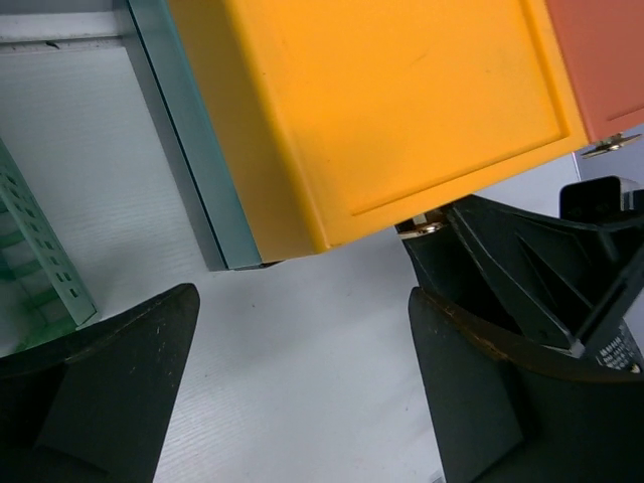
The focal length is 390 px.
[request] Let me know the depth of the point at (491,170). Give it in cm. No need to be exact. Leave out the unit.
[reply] 17
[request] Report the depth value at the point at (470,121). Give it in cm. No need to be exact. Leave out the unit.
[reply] 17
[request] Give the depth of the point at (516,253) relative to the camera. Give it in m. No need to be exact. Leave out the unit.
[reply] 0.18
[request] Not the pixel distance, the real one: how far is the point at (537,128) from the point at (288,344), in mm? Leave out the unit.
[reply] 269
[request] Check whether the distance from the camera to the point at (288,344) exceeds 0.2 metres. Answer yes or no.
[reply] yes
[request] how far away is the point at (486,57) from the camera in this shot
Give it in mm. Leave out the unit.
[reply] 174
